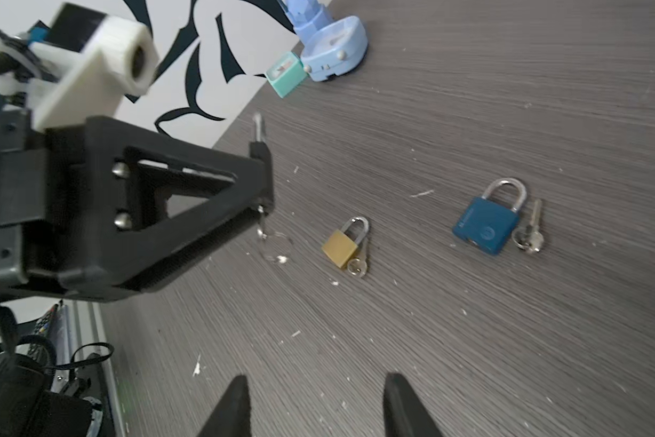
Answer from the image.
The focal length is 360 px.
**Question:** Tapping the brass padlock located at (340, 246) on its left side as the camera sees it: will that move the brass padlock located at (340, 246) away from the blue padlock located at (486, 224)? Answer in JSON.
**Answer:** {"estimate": "no"}

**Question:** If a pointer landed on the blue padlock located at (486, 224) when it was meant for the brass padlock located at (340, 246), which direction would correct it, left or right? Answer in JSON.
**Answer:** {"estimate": "left"}

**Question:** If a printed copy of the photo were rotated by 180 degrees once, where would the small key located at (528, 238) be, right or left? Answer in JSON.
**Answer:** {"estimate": "left"}

